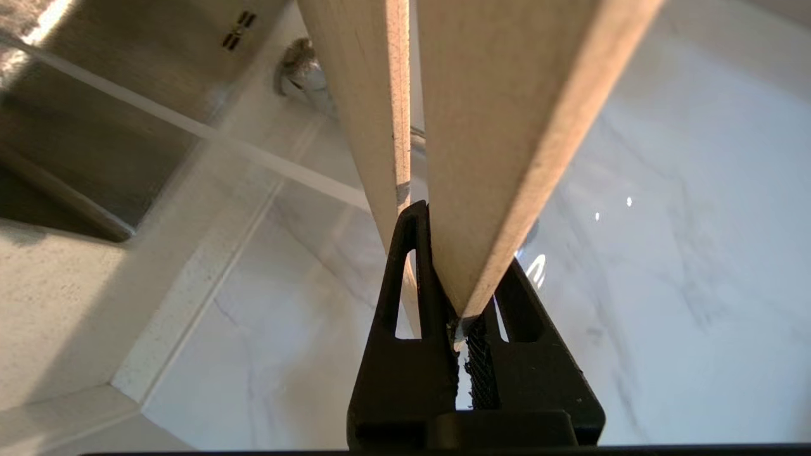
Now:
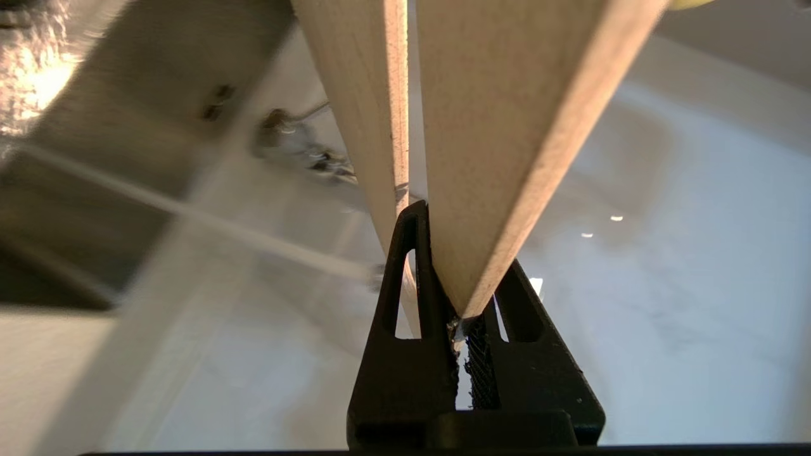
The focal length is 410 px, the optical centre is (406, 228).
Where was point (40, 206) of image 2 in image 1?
[52, 130]
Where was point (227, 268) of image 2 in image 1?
[243, 210]
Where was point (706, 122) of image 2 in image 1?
[758, 87]
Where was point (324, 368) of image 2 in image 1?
[339, 318]
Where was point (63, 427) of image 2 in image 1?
[75, 355]
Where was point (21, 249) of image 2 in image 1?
[33, 174]
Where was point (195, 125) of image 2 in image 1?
[216, 54]
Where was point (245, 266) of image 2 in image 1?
[261, 210]
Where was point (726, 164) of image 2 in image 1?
[775, 133]
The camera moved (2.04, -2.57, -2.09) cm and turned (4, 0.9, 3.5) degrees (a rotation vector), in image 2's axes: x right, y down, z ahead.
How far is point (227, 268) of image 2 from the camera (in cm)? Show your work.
Match in image 1: (243, 210)
Lens distortion: small
Corrected for the turn = (243, 210) rotated by (-4, -0.9, -3.5) degrees = (236, 249)
Parallax in y = 249 - 268 = -19 px
Pixels from centre = 249 - 228 = 21 px
Depth = (focal length * move down - pixels from centre * move ahead) / parallax = (410 * (-2.57) - 21 * (-2.09)) / (-19) = (-1053.7 - (-43.89)) / (-19) = -1009.81 / (-19) = 53.1 cm
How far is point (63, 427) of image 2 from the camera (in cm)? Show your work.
Match in image 1: (75, 355)
Lens distortion: small
Corrected for the turn = (75, 355) rotated by (-4, -0.9, -3.5) degrees = (65, 410)
Parallax in y = 410 - 427 = -17 px
Pixels from centre = 410 - 228 = 182 px
Depth = (focal length * move down - pixels from centre * move ahead) / parallax = (410 * (-2.57) - 182 * (-2.09)) / (-17) = (-1053.7 - (-380.38)) / (-17) = -673.32 / (-17) = 39.6 cm
